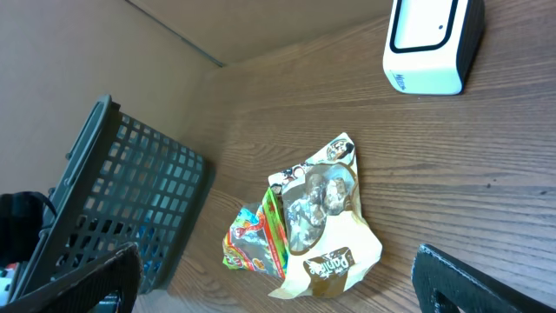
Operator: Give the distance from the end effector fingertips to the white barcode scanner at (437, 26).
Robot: It's 334 mm.
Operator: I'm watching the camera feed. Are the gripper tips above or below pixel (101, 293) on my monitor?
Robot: In the shot, the gripper tips are above pixel (101, 293).
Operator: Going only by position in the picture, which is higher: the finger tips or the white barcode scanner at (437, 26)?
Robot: The white barcode scanner at (437, 26) is higher in the picture.
